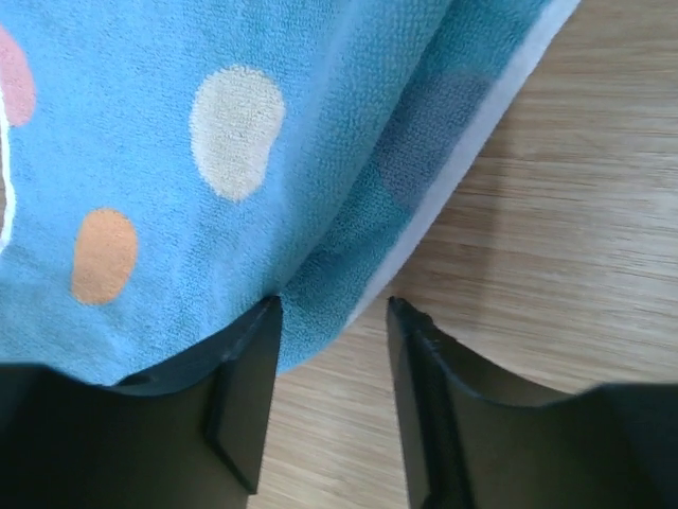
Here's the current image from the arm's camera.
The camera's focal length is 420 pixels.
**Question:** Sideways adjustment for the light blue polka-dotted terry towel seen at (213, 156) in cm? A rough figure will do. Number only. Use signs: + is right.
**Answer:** -4

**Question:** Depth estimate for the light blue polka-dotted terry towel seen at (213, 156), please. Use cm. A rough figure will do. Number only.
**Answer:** 15

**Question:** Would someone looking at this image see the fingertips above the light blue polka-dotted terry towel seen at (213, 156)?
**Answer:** no

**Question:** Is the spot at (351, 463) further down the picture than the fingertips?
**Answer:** yes

